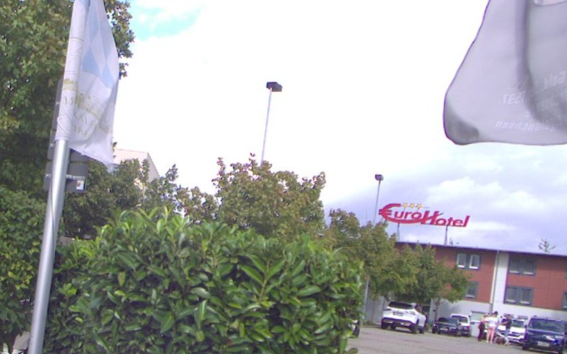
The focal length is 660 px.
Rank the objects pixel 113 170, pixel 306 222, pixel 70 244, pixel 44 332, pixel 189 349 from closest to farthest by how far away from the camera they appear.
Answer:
pixel 189 349 → pixel 44 332 → pixel 70 244 → pixel 113 170 → pixel 306 222

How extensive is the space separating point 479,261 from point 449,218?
521cm

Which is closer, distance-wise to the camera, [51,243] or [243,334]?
[243,334]

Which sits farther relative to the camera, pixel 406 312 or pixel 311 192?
pixel 406 312

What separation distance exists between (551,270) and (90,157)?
71.0m

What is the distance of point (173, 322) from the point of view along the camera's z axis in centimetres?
248

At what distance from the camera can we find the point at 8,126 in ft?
30.6

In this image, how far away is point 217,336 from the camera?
2.48 m

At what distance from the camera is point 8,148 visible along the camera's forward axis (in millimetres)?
11456

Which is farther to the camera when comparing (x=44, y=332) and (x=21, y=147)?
(x=21, y=147)

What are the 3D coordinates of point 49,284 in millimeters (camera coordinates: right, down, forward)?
(-1433, 622, 3891)

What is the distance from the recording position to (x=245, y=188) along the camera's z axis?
21.4 m

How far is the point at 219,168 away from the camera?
22.3 m

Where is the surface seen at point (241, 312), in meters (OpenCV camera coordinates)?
(-0.16, 0.50, 2.53)

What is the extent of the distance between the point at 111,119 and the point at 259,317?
2.97 metres

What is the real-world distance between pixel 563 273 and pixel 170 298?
72.4 metres

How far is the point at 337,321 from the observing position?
2666 mm

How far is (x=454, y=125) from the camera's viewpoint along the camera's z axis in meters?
4.24

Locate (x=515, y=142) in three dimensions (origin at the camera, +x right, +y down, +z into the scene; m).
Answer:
(1.19, -0.15, 3.86)

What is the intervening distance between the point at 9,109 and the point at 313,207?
51.1 feet

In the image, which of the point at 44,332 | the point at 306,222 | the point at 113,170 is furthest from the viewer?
the point at 306,222

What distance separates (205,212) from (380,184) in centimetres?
2082

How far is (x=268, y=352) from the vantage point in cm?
255
